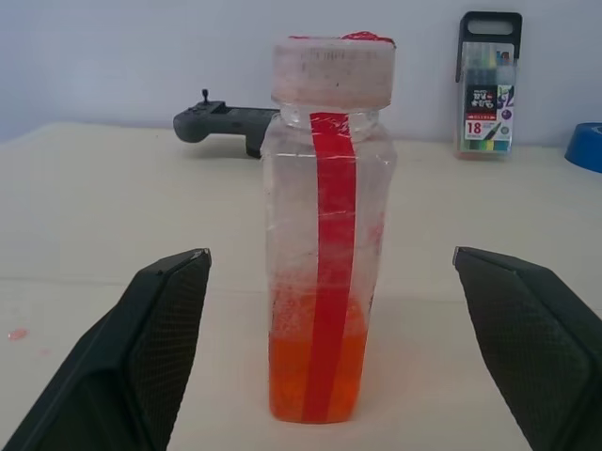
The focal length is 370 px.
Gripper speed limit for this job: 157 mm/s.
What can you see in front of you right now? A clear bottle partly filled with orange-red liquid stands on a pale table between my two dark gripper fingers, with a black device, a pack of pens and a blue round object further back.
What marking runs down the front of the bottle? A vertical red stripe runs down the front of it.
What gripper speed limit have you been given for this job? My gripper speed limit is 157 mm/s.
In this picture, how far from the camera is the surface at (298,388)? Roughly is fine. 158 millimetres.
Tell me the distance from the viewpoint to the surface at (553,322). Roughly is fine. 64 millimetres.
